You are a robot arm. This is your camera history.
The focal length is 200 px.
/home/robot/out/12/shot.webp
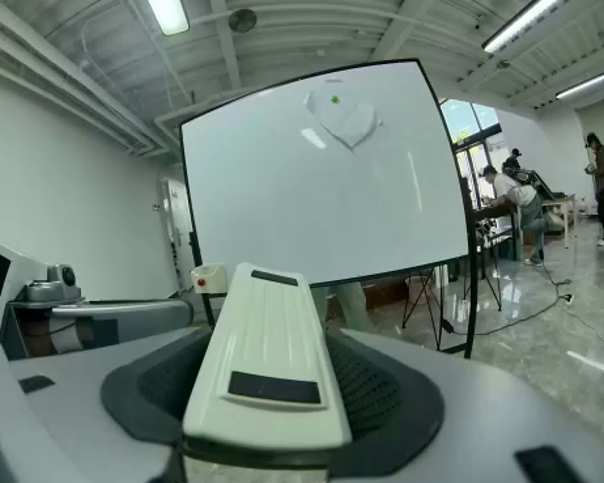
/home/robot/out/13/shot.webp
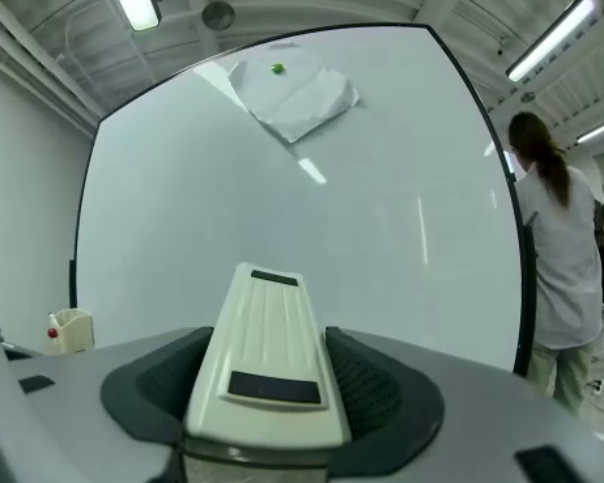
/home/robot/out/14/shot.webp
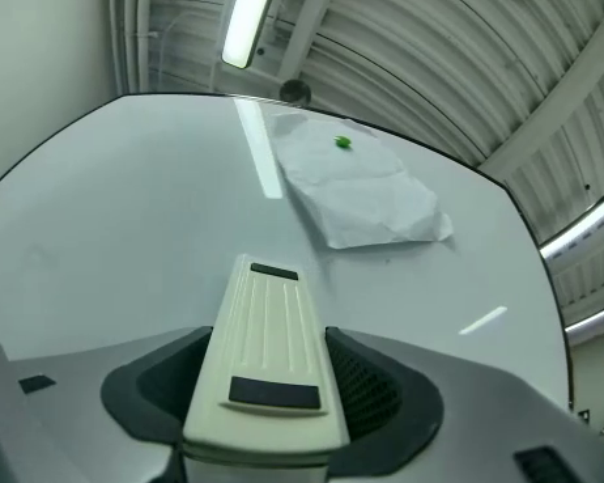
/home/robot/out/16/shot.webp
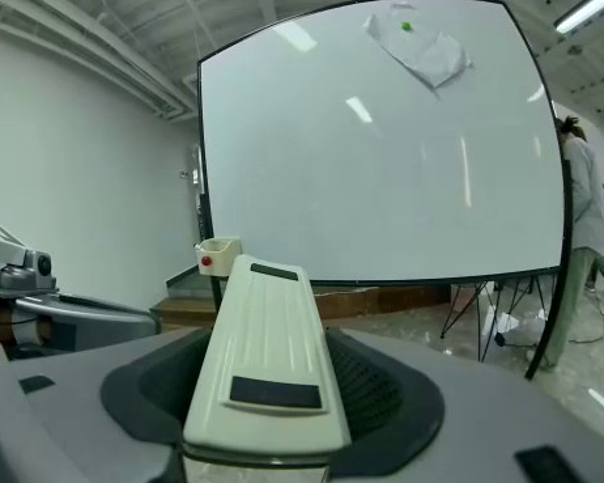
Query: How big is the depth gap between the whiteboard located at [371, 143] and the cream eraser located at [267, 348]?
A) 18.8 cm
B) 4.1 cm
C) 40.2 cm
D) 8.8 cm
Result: C) 40.2 cm
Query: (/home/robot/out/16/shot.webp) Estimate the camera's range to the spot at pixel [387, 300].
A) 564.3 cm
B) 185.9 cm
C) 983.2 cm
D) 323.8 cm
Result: B) 185.9 cm
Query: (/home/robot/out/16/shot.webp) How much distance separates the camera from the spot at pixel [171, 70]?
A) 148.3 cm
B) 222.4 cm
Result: A) 148.3 cm
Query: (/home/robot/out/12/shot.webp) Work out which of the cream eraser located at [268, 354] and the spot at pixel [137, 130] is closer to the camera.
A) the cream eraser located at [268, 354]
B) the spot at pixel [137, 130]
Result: A) the cream eraser located at [268, 354]
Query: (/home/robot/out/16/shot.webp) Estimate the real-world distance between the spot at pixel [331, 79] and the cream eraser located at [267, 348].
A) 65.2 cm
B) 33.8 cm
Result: A) 65.2 cm
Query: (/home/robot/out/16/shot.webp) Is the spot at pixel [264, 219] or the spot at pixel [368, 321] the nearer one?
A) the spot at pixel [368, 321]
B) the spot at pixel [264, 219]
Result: B) the spot at pixel [264, 219]
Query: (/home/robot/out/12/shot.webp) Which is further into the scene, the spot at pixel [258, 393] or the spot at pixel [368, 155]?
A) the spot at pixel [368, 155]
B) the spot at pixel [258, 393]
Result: A) the spot at pixel [368, 155]
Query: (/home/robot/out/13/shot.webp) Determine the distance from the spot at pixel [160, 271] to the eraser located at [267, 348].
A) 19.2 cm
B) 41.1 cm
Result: B) 41.1 cm
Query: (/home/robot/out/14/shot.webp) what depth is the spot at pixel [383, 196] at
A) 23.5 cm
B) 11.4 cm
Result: A) 23.5 cm
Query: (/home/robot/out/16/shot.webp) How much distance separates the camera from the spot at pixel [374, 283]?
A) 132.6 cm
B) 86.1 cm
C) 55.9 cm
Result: C) 55.9 cm
